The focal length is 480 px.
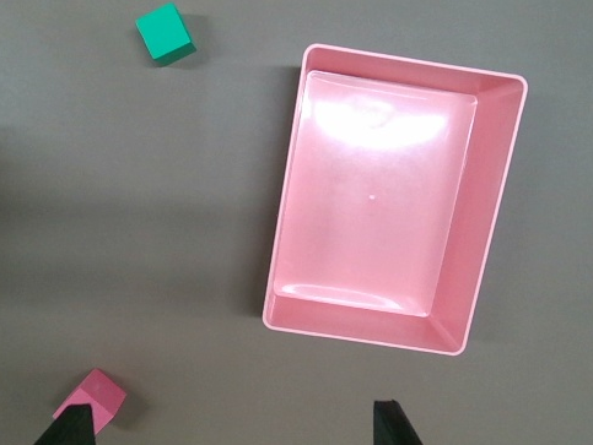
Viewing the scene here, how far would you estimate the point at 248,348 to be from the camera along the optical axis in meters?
0.67

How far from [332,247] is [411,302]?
136mm

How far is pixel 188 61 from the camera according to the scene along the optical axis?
1.955ft

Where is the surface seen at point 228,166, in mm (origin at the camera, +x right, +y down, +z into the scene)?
(-89, -74, 620)

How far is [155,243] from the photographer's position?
63.4cm

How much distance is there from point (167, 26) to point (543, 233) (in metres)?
0.54

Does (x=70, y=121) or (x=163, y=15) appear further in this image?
(x=70, y=121)

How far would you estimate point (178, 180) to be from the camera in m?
0.62

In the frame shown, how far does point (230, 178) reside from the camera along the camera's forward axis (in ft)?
2.04

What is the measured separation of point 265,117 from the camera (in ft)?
2.01

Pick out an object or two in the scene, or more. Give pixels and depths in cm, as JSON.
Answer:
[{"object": "pink bin", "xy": [392, 197], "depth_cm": 63.4}]

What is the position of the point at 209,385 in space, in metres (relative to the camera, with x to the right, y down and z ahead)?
(-0.126, 0.236, 0.673)

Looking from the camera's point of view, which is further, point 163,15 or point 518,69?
point 518,69

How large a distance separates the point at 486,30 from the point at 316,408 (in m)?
0.55

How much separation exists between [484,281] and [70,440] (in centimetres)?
62.2

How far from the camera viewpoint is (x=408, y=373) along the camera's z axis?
67.9 centimetres

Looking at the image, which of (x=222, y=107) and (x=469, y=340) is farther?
(x=469, y=340)

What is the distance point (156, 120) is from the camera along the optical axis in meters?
0.61
